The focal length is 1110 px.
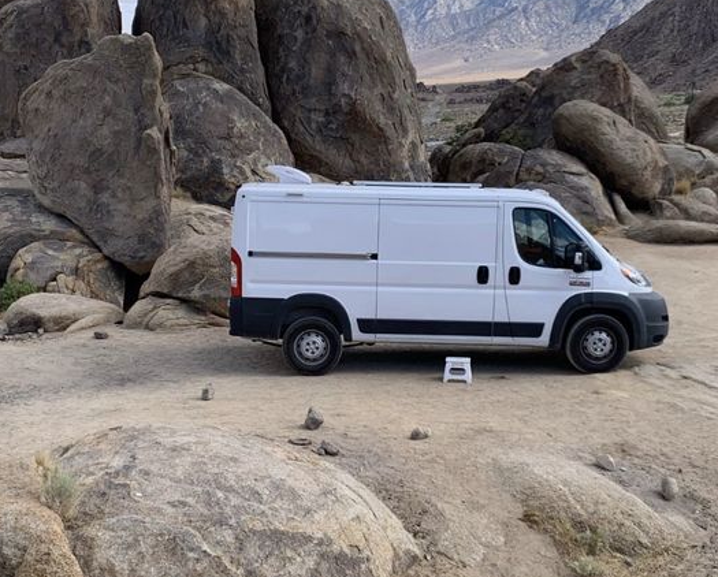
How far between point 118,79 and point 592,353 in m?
9.87

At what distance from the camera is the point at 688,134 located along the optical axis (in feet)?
116

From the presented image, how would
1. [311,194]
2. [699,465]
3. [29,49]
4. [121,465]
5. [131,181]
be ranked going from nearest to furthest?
[121,465] < [699,465] < [311,194] < [131,181] < [29,49]

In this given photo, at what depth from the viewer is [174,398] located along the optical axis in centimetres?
1159

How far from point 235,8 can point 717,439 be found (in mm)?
16306

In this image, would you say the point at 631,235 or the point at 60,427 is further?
the point at 631,235

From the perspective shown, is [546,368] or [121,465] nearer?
[121,465]

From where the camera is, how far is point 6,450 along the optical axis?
912 centimetres

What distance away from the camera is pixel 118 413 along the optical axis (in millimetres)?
10758

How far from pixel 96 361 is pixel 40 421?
10.2 ft

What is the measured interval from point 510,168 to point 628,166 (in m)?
2.78

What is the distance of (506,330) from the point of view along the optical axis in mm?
12903

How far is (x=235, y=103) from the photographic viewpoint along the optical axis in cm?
2230

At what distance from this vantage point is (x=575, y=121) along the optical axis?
26.7 metres

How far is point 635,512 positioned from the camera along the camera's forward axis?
8606 mm

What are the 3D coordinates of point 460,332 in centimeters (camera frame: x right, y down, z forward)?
(117, 52, 1289)

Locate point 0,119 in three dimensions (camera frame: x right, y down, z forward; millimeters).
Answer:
(-7703, -3625, 23953)

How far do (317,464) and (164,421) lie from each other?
9.02 ft

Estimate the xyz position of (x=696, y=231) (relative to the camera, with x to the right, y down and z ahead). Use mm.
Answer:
(7173, -1199, 23739)

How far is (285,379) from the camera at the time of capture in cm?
1272

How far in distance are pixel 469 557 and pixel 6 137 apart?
18754mm

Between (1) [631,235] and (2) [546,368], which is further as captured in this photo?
(1) [631,235]

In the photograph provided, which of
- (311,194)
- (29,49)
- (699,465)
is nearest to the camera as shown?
(699,465)
